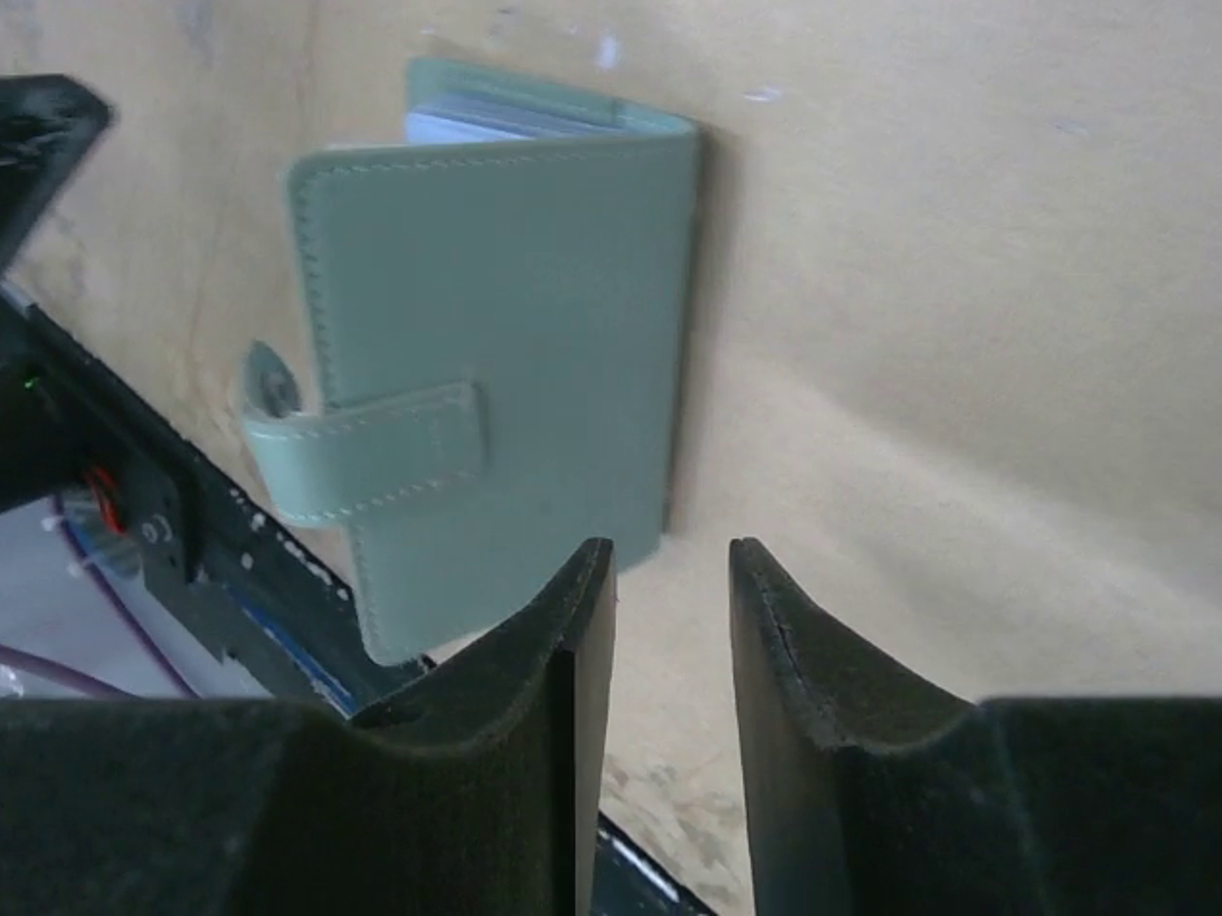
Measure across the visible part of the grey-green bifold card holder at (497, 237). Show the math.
Real size ~ 13.0 cm
Edge pixels: (434, 644), (493, 70)
Apparent size = sqrt((493 - 434)**2 + (644 - 70)**2) = 577 px
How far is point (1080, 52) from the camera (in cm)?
12.7
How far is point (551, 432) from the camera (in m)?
0.174
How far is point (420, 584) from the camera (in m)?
0.171
